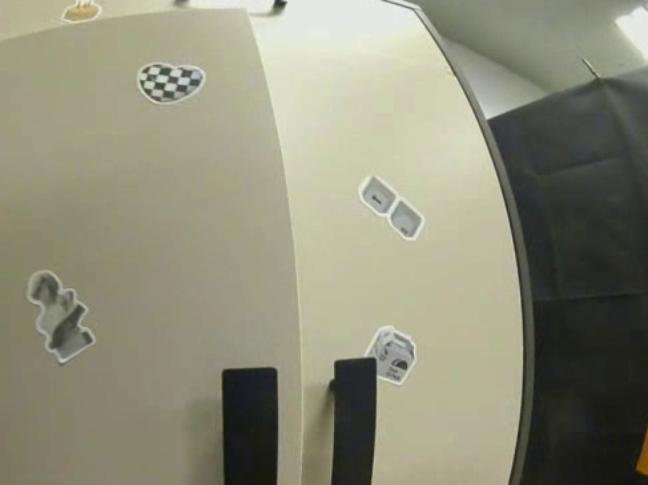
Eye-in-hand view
### Need the farther of point (109,4) and point (143,428) from the camera.
point (109,4)

### From where this photo was taken, how far away is point (120,388)? [inches]
8.0

### Is the gap between the camera and point (133,277) smaller than 6.4in? Answer yes or no.
No.

### Measure point (133,277) to point (201,445), straight line. [inches]
4.7

### Which is further off, point (359,324) or point (201,445)?
point (359,324)

### If I'm looking through this camera, how far away is point (23,238)? [inches]
8.5

